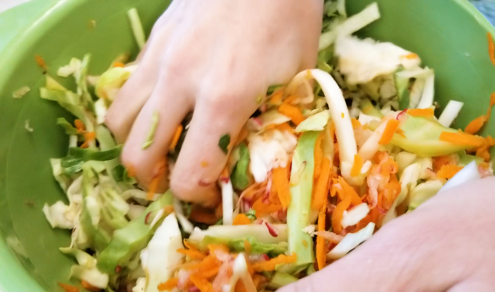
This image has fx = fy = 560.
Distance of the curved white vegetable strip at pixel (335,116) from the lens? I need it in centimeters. 32.1
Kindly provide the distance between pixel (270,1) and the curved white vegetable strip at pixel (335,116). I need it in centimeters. 7.5
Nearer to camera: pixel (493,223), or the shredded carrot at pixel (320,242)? pixel (493,223)
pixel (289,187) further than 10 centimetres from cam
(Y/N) Y
